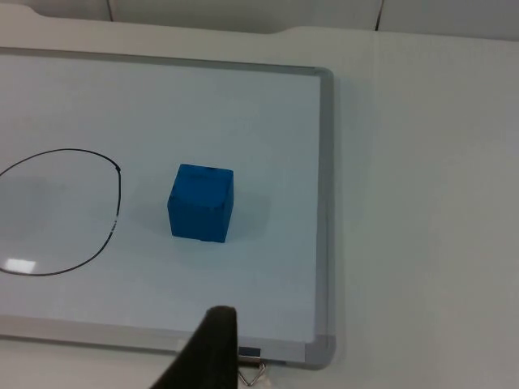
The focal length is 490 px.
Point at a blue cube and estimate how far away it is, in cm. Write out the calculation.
Location: (202, 203)
Edges: (196, 239), (204, 166)
Size in the image = √((204 − 196)² + (239 − 166)²) = 73 px
Physical size ≈ 6.7 cm
Depth = focal length × physical size / size in the image = 490 × 6.7 / 73 = 45.0 cm
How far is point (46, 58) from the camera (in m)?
0.637
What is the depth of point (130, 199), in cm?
48.6
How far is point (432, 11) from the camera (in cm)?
67.8
